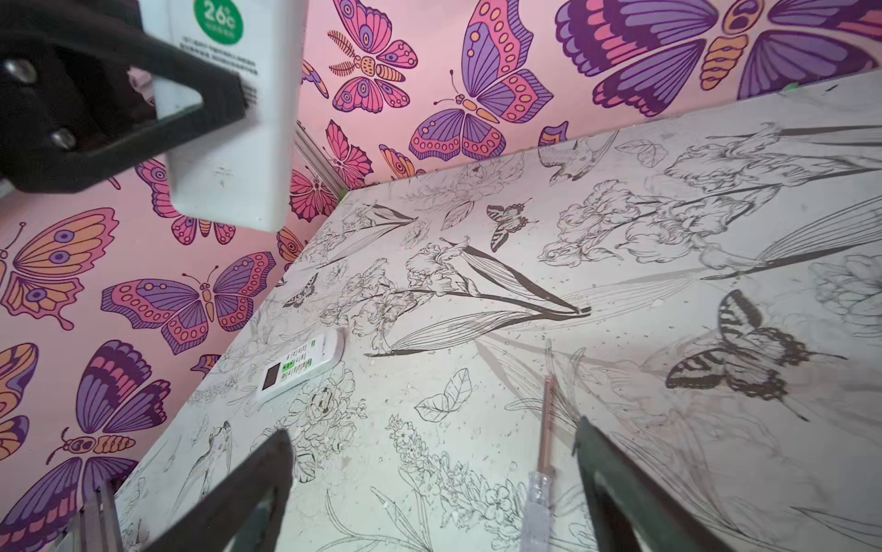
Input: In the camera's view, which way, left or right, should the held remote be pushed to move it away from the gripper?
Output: left
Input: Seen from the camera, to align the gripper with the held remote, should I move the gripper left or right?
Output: left
